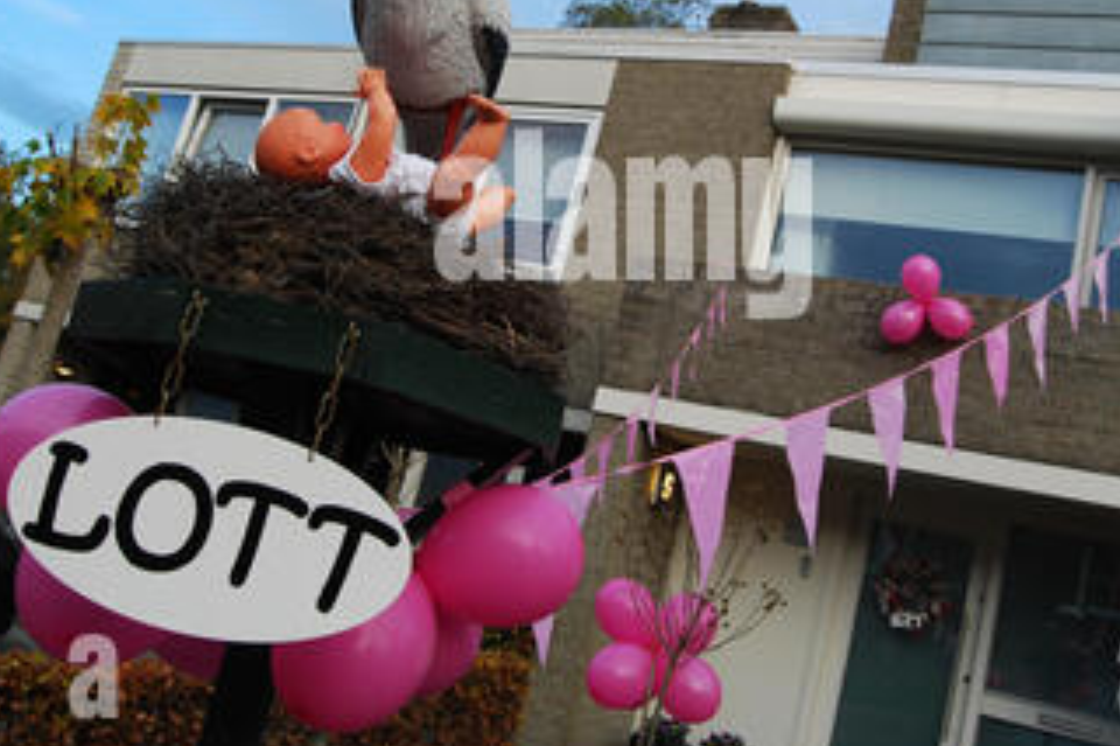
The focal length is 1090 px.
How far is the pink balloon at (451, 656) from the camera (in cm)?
215.6
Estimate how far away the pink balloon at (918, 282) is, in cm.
709.8
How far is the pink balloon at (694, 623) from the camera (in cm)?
534.8
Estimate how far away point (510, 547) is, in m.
1.88
